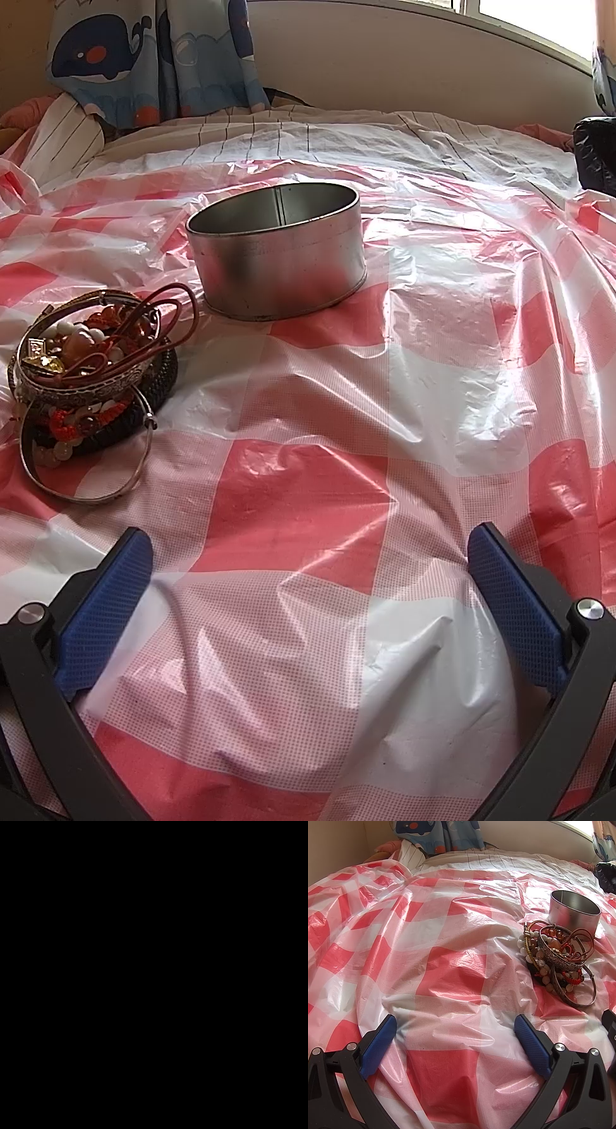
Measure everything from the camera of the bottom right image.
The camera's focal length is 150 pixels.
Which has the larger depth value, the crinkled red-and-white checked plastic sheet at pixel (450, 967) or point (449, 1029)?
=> crinkled red-and-white checked plastic sheet at pixel (450, 967)
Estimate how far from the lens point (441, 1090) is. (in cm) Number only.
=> 6.9
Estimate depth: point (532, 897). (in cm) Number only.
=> 25.9
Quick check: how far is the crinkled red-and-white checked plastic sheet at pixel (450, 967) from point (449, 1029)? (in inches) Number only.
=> 2.3
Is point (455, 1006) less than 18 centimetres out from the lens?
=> Yes
